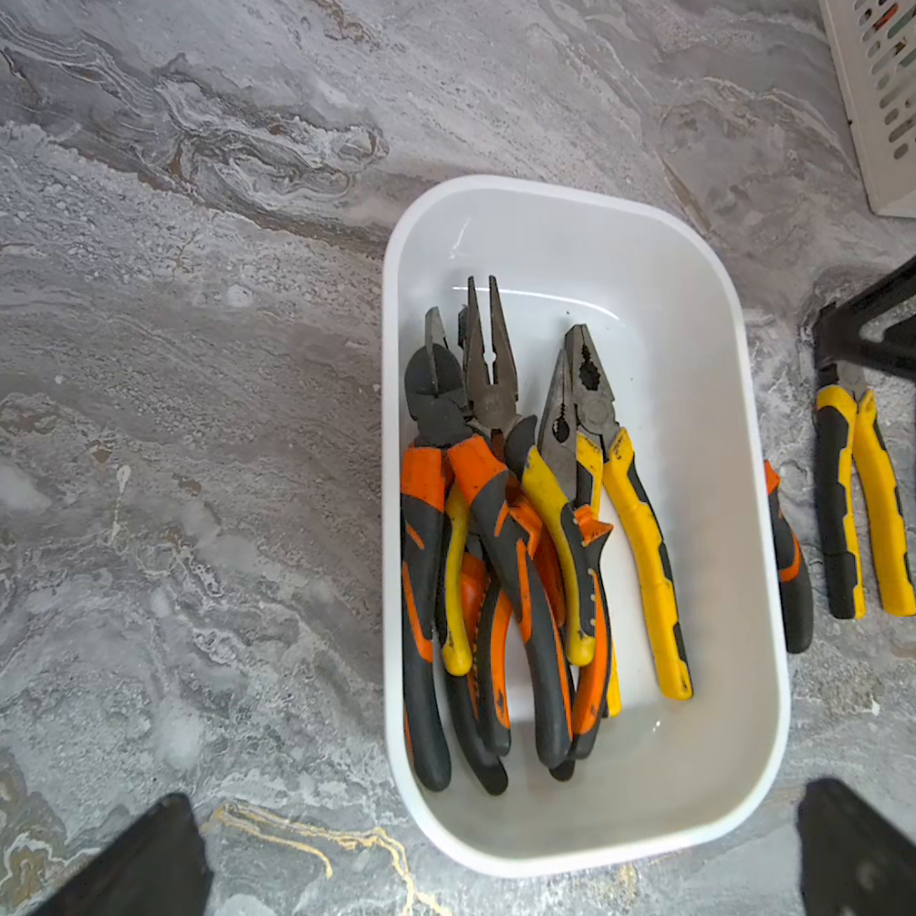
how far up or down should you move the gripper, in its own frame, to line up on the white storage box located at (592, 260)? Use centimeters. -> Move 3.6 centimeters up.
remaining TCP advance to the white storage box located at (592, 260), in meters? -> 0.240 meters.
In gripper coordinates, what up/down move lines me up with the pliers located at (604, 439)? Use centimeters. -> The gripper should go 3.6 centimeters down.
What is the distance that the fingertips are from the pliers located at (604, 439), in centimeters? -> Estimated at 21.4 centimeters.
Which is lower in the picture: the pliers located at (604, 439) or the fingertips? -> In the picture, the fingertips appear lower than the pliers located at (604, 439).
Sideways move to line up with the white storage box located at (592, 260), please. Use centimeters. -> 4.4 centimeters to the right, approximately.
